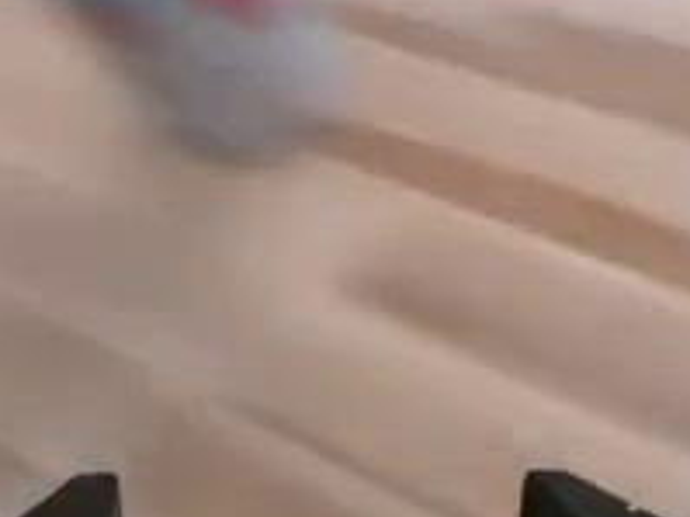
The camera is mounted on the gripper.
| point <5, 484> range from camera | 36.5 cm |
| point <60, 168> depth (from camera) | 40.2 cm |
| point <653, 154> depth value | 35.7 cm |
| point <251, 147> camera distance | 37.6 cm |
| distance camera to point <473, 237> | 36.0 cm |
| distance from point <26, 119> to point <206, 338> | 11.5 cm |
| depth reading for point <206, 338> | 36.8 cm |
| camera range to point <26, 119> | 41.2 cm |
